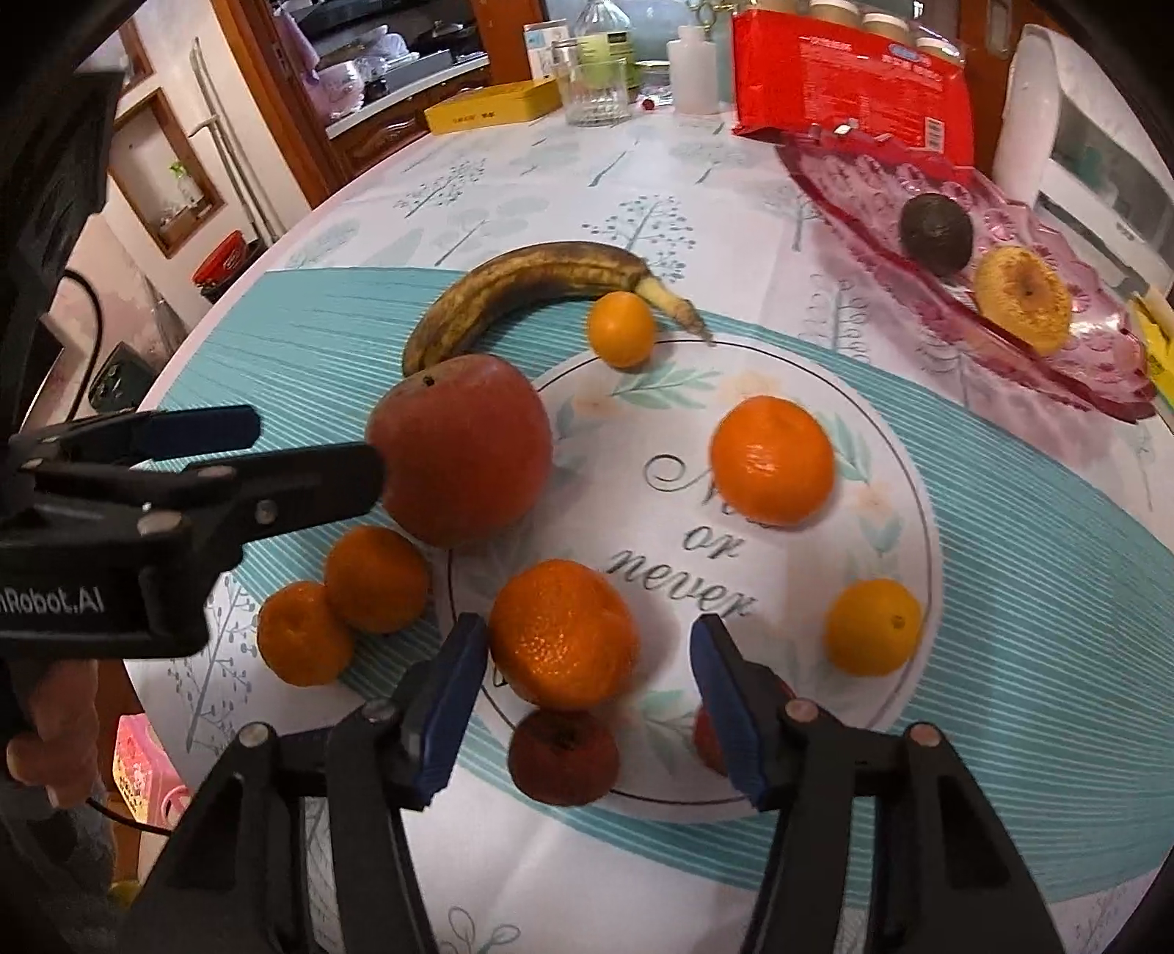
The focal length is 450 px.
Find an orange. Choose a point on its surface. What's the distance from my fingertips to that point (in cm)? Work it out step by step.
Where the fingertips would meet: at (592, 628), depth ≈ 12.9 cm
Orange: at (564, 641), depth ≈ 11.0 cm
Forward = object depth − fingertip depth = 11.0 − 12.9 = -1.9 cm
Right of the fingertips ≈ -0.7 cm
Down from the fingertips ≈ -0.2 cm
Distance = √(forward² + right² + down²) = √((-1.9)² + (-0.7)² + (-0.2)²) = 2.0 cm
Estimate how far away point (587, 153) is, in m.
0.331
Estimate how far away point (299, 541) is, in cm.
18.3
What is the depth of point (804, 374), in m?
0.184
